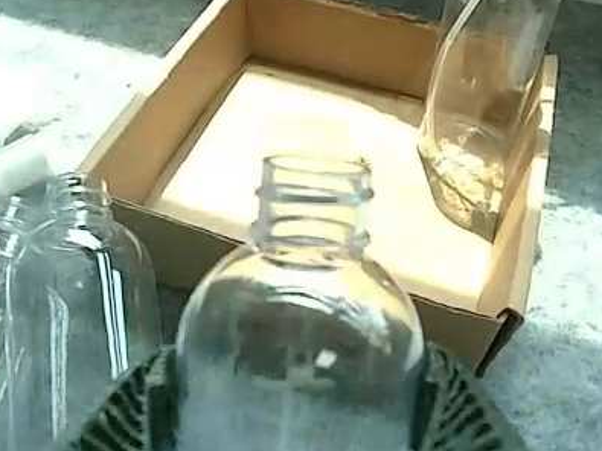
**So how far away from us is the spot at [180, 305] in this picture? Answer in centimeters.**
24.9

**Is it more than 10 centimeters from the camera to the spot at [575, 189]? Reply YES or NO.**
YES.

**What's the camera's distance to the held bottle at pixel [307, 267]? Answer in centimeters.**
11.3

